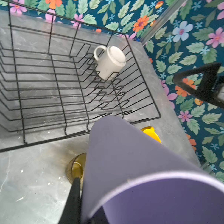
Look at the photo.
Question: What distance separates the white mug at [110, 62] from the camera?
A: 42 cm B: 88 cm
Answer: A

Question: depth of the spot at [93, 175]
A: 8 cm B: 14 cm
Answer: A

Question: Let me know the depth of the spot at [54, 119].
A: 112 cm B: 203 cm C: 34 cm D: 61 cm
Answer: C

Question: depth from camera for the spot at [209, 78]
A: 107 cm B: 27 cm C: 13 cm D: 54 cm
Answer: B

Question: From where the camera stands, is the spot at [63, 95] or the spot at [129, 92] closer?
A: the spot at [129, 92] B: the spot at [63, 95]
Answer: B

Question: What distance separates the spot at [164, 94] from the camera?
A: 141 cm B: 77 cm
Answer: B

